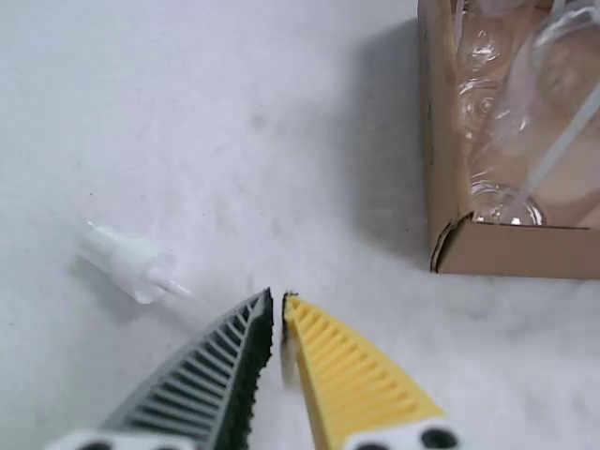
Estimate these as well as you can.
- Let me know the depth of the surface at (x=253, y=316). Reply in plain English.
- Maybe 12 cm.
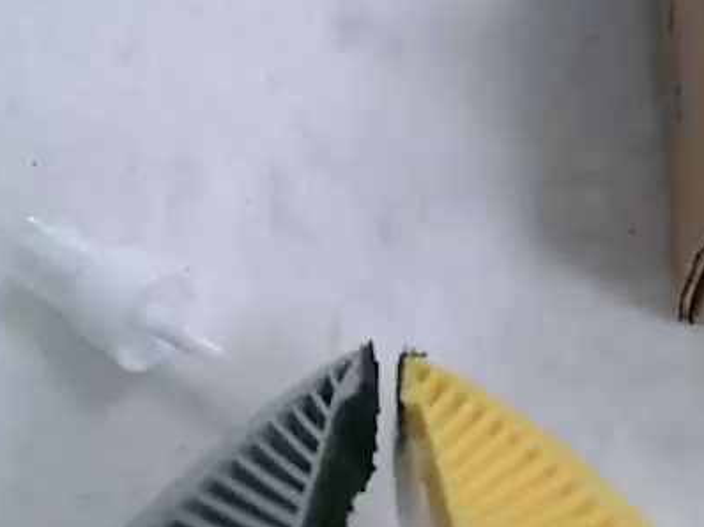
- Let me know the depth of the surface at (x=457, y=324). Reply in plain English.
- Maybe 18 cm.
